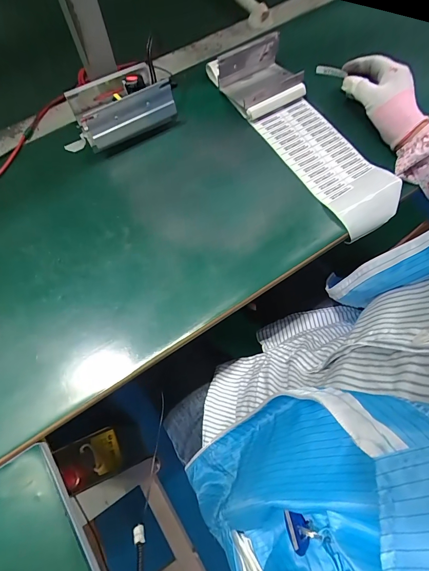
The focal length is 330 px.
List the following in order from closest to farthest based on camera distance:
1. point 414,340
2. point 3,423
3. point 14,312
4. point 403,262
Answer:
point 414,340 < point 403,262 < point 3,423 < point 14,312

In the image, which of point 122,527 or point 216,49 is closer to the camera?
point 216,49

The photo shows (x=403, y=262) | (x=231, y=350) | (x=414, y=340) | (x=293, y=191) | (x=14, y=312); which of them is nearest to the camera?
(x=414, y=340)

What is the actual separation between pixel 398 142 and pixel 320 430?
42.2 centimetres

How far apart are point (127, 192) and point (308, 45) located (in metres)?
0.37

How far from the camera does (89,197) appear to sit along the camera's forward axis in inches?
18.21

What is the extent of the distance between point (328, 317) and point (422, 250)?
1.023 feet

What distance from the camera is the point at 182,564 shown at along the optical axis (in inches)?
31.49

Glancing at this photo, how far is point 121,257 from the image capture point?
1.416 ft

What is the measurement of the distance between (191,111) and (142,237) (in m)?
0.24

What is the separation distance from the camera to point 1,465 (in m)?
0.35

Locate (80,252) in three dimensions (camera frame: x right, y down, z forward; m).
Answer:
(-0.179, -0.044, 0.437)

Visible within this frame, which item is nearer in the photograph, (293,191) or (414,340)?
(414,340)

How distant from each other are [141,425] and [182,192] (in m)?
0.81

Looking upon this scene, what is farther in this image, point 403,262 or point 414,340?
point 403,262

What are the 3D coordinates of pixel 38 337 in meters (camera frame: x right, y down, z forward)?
(-0.217, 0.064, 0.401)

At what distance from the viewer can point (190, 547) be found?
82.4 centimetres

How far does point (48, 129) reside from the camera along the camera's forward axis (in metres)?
0.53

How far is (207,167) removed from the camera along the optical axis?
0.48 metres

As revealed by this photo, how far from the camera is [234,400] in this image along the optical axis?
1.669 ft

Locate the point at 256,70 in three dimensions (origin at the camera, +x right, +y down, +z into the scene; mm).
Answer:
(70, -354, 536)

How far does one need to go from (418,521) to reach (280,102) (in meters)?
0.54

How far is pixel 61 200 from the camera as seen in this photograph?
46.0 centimetres
